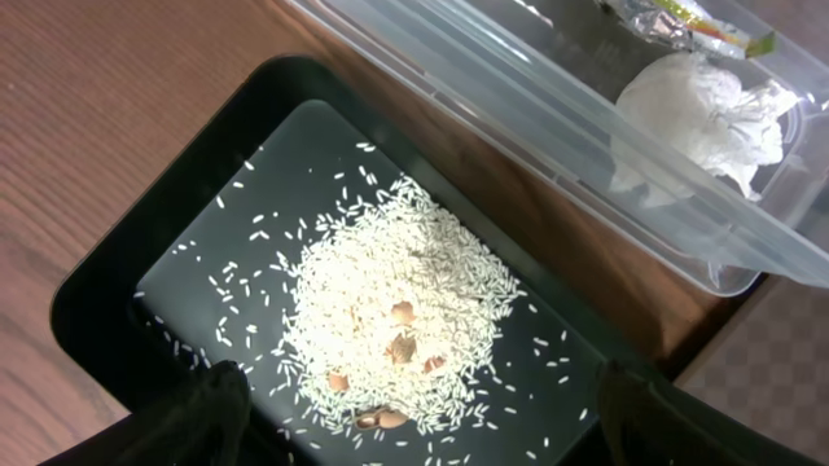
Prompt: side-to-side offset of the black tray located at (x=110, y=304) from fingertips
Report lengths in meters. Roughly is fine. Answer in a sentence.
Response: The sideways correction needed to align the end effector with the black tray located at (x=110, y=304) is 0.17 meters to the left.

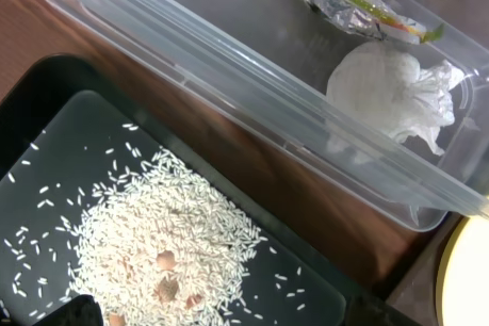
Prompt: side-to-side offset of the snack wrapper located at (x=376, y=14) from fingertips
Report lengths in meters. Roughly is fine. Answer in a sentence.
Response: The sideways correction needed to align the end effector with the snack wrapper located at (x=376, y=14) is 0.10 meters to the right.

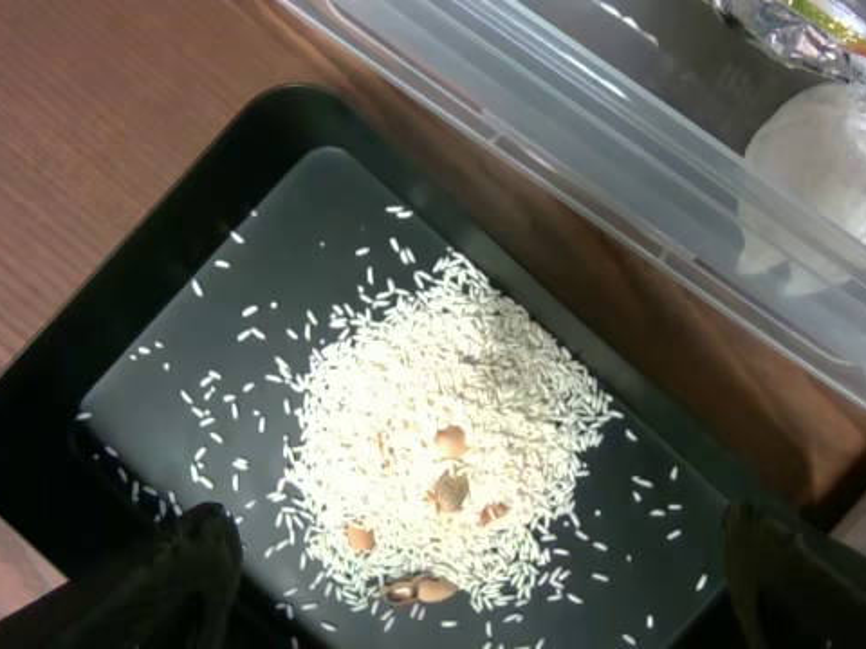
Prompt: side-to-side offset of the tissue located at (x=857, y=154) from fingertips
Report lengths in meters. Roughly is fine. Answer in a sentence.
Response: The sideways correction needed to align the end effector with the tissue located at (x=857, y=154) is 0.13 meters to the right.

